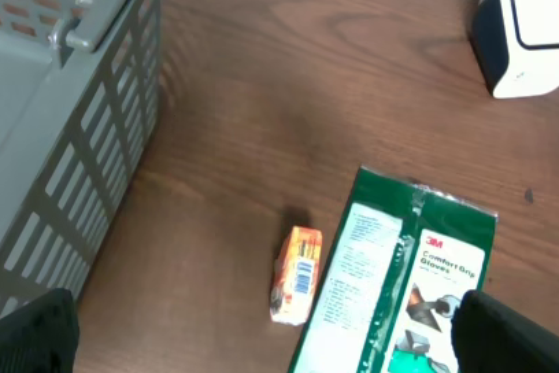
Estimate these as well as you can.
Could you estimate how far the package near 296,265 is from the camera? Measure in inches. 14.3 in
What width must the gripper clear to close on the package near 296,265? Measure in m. 0.033 m
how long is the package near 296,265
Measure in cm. 7.7 cm
